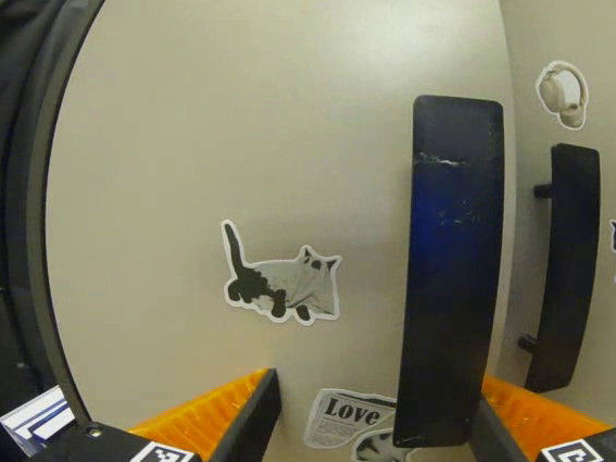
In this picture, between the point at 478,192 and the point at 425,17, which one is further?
the point at 425,17

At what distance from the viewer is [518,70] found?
0.511 feet

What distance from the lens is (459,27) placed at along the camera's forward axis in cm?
12.6

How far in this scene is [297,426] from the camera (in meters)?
0.152

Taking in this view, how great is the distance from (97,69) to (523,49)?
10.16 inches

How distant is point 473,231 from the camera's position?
101 mm

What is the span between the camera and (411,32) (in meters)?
0.131

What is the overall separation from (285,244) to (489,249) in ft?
0.267

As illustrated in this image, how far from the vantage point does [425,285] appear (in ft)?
0.346

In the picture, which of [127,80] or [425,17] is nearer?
[425,17]

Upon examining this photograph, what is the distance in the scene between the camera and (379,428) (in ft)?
0.476

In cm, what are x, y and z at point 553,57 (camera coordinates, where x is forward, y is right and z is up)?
(15.2, 15.0, 12.6)

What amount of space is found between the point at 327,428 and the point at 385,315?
0.077 m

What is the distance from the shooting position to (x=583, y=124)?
0.151 meters

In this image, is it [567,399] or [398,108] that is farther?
[567,399]

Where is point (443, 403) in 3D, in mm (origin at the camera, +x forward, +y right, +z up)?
(106, 47, -73)

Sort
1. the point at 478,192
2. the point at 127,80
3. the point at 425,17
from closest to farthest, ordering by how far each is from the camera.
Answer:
the point at 478,192, the point at 425,17, the point at 127,80

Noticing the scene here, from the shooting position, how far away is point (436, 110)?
0.332ft

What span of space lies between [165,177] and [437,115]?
0.396ft

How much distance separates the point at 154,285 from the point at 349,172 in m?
0.110

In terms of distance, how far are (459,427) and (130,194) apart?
0.186m

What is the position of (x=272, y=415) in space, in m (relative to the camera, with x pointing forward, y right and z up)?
(0.135, -0.019, -0.093)

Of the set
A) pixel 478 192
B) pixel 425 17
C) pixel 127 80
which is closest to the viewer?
pixel 478 192
